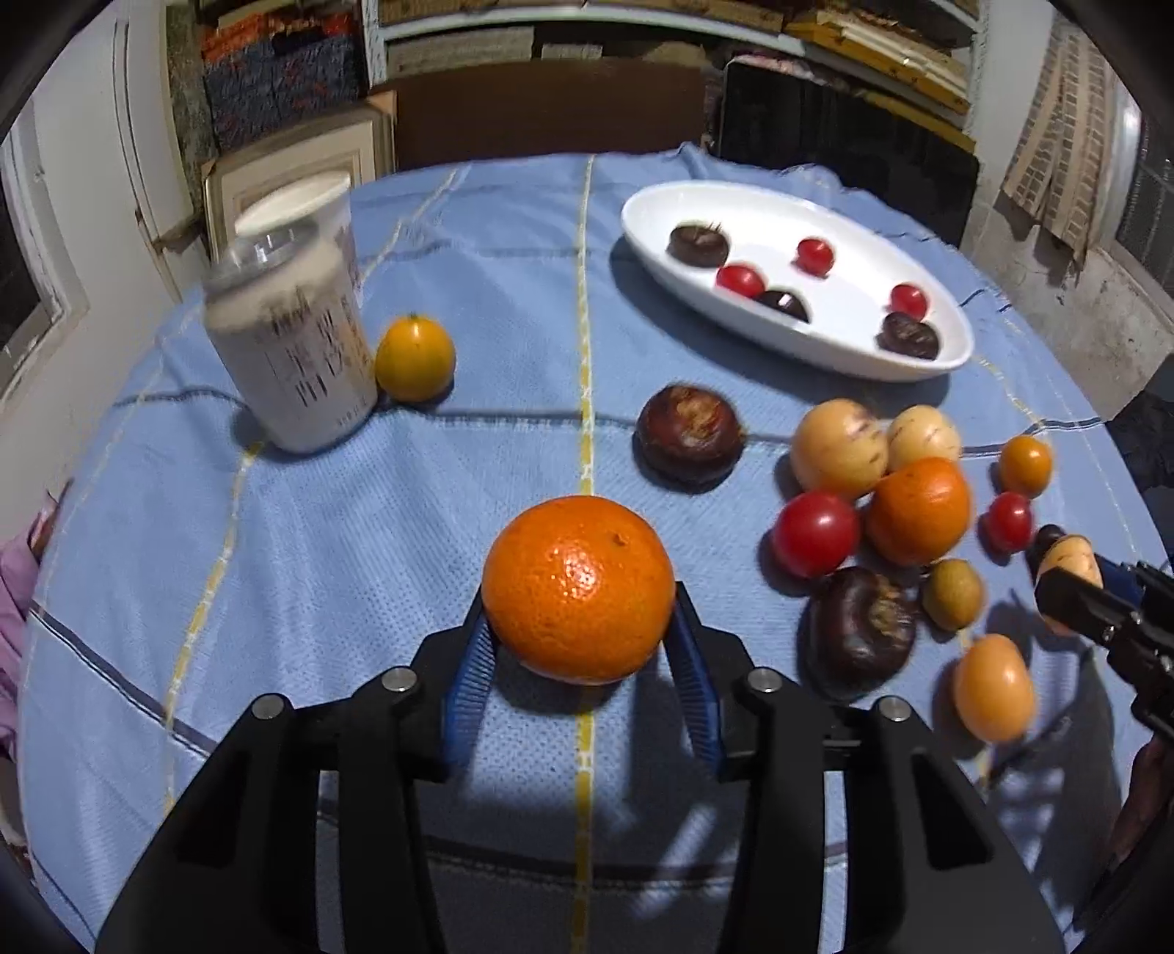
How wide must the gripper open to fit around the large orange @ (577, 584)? About 1.8 inches.
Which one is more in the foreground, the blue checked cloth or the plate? The blue checked cloth.
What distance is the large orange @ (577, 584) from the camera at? About 3.7 inches.
